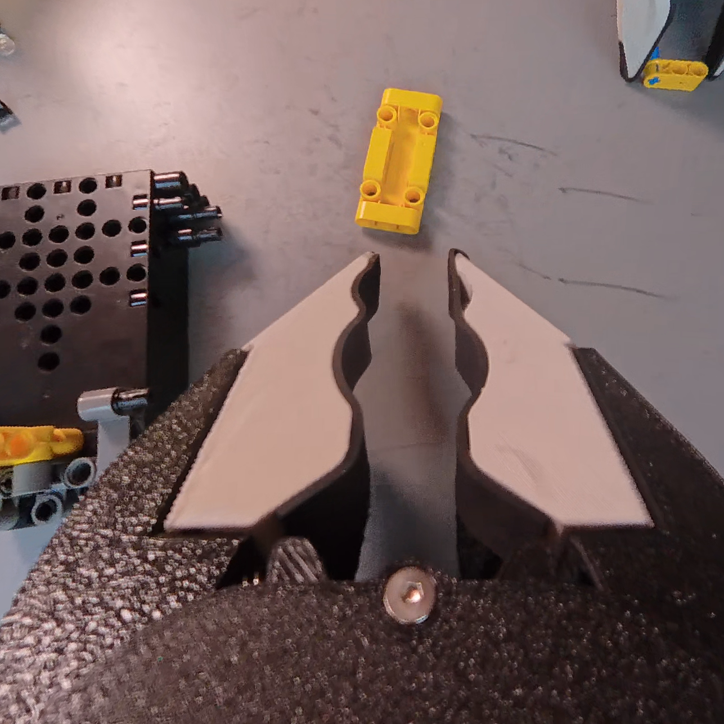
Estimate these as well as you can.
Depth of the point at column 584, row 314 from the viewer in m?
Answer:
0.153 metres
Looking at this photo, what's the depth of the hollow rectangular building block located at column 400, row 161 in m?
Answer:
0.164 metres
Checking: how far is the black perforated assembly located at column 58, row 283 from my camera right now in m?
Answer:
0.154 metres
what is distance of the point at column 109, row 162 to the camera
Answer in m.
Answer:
0.182 metres
